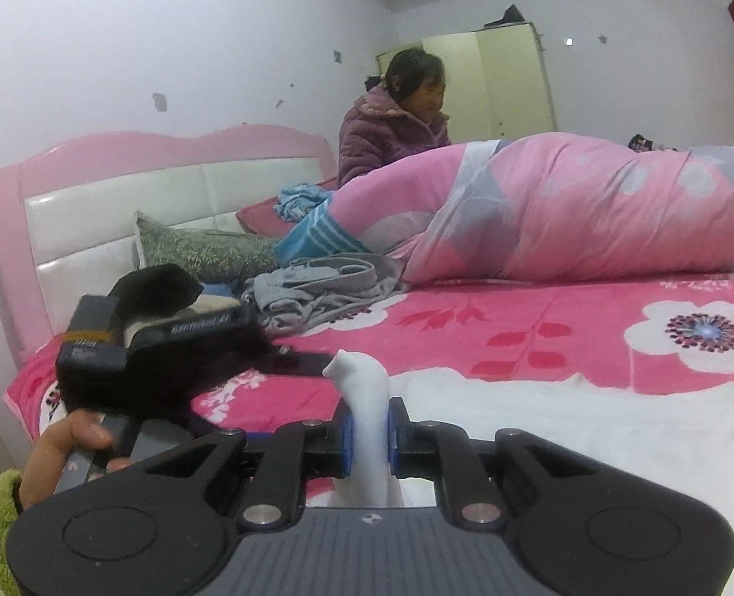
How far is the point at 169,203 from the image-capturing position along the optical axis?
1.02 meters

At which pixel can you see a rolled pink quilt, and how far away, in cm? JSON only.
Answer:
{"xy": [576, 213], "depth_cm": 54.5}

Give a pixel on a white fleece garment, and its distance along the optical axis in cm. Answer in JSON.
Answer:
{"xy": [601, 424], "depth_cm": 23.8}

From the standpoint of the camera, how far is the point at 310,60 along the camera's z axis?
161.3cm

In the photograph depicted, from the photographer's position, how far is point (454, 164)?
0.67 m

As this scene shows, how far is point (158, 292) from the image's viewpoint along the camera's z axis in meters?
0.50

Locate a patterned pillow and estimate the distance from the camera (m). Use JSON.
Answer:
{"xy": [200, 249], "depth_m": 0.884}

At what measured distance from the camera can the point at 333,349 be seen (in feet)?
1.66

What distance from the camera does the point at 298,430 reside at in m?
0.09

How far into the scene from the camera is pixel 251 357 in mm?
199

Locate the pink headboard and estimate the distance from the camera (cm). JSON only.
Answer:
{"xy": [125, 183], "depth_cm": 90.4}

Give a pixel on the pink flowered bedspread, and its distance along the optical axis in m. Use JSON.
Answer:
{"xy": [551, 319], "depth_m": 0.487}

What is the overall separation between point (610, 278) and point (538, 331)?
253mm

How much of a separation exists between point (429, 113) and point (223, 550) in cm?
117.7

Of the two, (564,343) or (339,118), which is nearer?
(564,343)

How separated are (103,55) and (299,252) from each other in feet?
3.32

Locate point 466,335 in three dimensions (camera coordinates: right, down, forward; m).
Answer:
(0.132, 0.050, 0.486)

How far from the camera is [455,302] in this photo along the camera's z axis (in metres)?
0.61

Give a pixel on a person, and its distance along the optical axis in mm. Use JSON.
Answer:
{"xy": [396, 123], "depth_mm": 1000}

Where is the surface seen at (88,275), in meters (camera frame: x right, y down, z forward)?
(-0.750, -0.071, 0.804)

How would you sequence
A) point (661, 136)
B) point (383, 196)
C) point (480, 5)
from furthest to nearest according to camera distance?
point (480, 5)
point (661, 136)
point (383, 196)

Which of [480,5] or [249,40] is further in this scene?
[480,5]

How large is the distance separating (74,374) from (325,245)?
2.092ft
